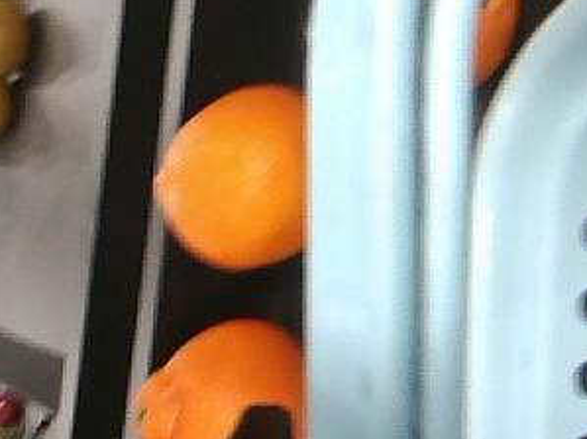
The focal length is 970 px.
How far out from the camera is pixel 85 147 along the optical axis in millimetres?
844

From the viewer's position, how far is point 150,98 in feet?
2.073

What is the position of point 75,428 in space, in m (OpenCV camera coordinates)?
(-0.139, 0.134, 0.630)

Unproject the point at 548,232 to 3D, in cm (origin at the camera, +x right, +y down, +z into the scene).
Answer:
(5.3, 0.3, 20.1)

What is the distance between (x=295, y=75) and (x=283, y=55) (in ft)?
0.045

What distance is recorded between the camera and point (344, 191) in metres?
0.086

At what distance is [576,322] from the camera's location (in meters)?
0.207

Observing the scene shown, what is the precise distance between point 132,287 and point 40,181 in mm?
339

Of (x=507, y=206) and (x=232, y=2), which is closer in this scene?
(x=507, y=206)

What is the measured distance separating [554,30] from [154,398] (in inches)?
13.44

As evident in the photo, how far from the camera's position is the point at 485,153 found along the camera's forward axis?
0.657 feet

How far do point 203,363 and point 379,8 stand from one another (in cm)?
41.5

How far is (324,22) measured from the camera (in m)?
0.091

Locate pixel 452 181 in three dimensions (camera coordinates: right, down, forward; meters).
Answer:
(0.014, -0.003, 0.082)

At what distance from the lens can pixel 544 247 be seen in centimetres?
20.1

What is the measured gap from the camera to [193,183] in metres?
0.480

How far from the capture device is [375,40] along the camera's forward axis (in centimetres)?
8.3

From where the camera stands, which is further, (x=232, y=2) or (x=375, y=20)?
(x=232, y=2)

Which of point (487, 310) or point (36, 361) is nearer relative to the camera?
point (487, 310)

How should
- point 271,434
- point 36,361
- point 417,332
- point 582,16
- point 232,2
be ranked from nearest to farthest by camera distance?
point 417,332
point 271,434
point 582,16
point 232,2
point 36,361

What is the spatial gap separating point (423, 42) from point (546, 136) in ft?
0.403

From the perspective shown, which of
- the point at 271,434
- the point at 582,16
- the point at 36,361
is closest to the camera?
the point at 271,434

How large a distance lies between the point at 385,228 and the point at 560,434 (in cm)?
14.2
